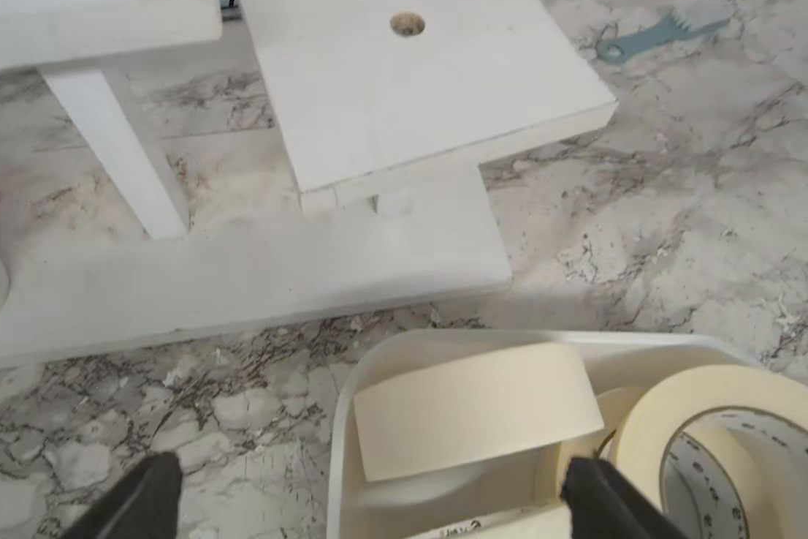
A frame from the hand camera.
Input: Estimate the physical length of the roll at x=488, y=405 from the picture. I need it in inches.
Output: Estimated 4.2 inches.
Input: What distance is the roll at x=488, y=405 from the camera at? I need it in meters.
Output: I'd estimate 0.198 meters.
